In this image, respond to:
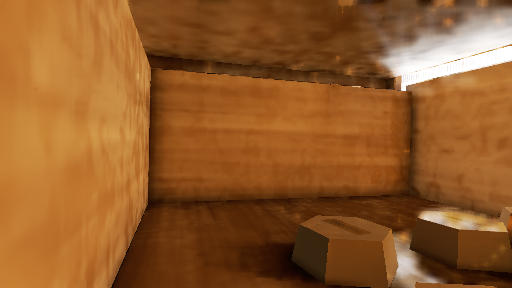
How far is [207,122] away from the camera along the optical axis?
0.420 m

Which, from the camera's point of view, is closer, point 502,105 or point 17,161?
point 17,161

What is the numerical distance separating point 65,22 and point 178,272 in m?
0.162

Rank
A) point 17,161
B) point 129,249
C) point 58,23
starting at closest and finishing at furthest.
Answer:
point 17,161, point 58,23, point 129,249

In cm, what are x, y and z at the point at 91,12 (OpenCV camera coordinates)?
(-7.1, -5.7, 12.2)

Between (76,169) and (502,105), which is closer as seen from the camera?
(76,169)

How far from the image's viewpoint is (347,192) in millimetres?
487

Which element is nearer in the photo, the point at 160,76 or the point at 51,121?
the point at 51,121

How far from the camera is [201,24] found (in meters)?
0.314

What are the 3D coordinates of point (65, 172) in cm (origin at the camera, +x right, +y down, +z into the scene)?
(-6.6, 1.0, 9.8)

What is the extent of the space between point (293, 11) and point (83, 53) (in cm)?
21.6

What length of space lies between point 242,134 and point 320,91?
151 millimetres

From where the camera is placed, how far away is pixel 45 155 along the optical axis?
0.082 metres

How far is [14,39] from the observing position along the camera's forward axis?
65 mm

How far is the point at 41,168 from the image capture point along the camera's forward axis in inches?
3.16

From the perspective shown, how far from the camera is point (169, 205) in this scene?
38.6 cm

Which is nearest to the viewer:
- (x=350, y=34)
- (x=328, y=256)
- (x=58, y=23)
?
(x=58, y=23)

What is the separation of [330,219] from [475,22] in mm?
256

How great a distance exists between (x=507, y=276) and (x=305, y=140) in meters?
0.298

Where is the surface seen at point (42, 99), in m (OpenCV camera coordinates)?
(-0.060, -0.013, 0.080)

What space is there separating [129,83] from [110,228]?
0.372ft

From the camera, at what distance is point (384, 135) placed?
19.90 inches

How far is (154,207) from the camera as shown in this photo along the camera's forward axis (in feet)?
1.223
